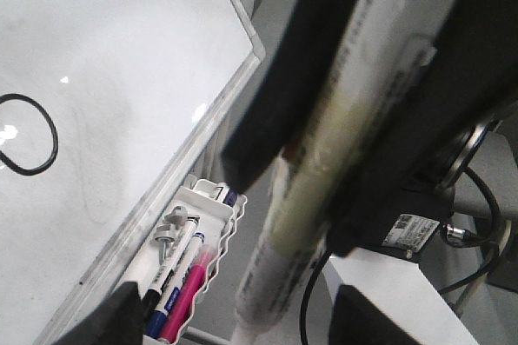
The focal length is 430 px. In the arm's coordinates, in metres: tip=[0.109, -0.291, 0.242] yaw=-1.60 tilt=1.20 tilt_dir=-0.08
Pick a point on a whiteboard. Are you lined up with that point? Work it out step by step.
Whiteboard: pixel (130, 77)
Where the gripper would land if lowered vertically: (235, 325)
Gap right in the image ≈ -0.076 m
Gap up in the image ≈ 0.244 m
Image right, in the arm's axes = (cos(yaw), sin(yaw)) = (cos(-1.60), sin(-1.60)) = (-0.029, -1.000)
Image up, in the arm's axes = (-sin(yaw), cos(yaw)) = (1.000, -0.029)
Move = gap right · image right + gap up · image up = -0.076 · (-0.029, -1.000) + 0.244 · (1.000, -0.029) = (0.246, 0.069) m
Goal = tip + move = (0.109, -0.291) + (0.246, 0.069) = (0.355, -0.222) m
Length of the move = √(0.246² + 0.069²) = 0.255 m
Lined up (within 0.02 m)? 0.255 ≥ 0.02, so no
